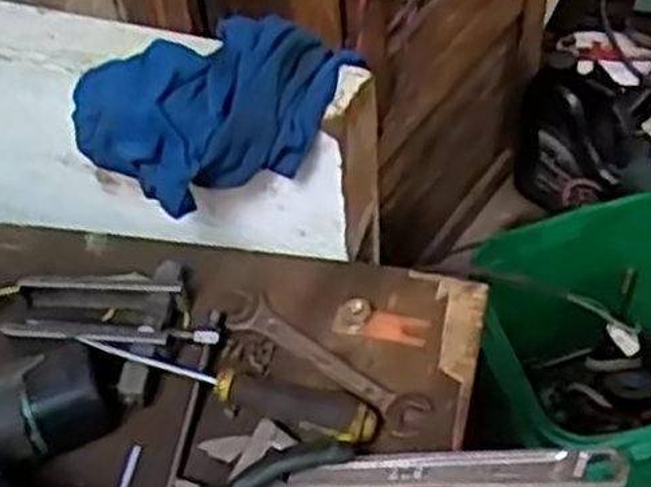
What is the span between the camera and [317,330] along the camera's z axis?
61.8 cm

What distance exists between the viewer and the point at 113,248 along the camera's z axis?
2.151 ft

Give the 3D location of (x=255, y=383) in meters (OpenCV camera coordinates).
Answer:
(-0.039, 0.078, 0.574)

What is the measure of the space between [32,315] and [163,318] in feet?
0.263

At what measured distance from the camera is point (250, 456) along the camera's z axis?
560mm

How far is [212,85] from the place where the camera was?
1.891 feet

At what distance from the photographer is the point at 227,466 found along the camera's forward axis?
1.847ft

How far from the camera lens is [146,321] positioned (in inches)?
23.91

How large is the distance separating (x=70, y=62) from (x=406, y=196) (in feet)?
2.143

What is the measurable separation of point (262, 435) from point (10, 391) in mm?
135

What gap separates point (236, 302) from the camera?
627 millimetres

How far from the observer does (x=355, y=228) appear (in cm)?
65.1

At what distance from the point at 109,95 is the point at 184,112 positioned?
0.172 ft

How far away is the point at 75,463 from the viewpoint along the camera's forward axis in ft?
1.887

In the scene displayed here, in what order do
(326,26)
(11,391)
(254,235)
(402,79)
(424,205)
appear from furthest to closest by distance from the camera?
(424,205), (402,79), (326,26), (254,235), (11,391)

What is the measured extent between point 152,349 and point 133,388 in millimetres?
25

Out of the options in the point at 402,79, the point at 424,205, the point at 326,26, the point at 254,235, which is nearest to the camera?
the point at 254,235

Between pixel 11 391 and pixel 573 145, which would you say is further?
pixel 573 145

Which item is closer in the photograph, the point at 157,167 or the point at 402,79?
the point at 157,167

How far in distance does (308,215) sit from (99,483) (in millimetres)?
202

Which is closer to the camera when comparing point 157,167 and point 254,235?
point 157,167

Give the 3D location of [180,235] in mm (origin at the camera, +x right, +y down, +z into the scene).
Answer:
(-95, -5, 685)

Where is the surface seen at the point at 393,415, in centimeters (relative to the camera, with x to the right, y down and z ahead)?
(3.9, 9.7, 58.0)
